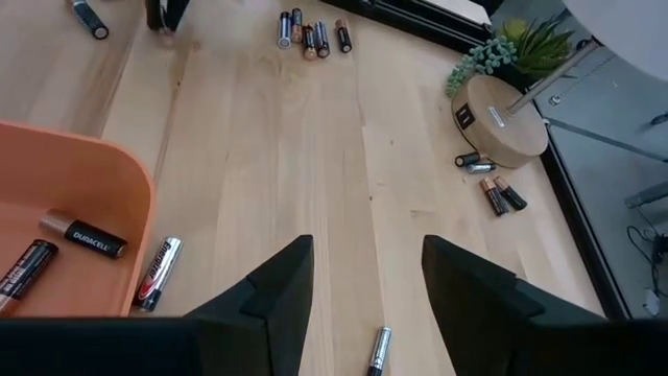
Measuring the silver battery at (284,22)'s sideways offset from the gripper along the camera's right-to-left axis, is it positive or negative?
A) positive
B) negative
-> A) positive
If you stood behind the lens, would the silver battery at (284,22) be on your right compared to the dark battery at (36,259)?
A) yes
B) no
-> A) yes
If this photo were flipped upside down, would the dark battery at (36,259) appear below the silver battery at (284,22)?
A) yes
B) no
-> B) no
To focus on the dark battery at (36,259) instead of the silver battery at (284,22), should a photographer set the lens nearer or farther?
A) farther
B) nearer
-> B) nearer
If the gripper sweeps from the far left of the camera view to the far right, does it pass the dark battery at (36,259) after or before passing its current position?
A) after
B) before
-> B) before
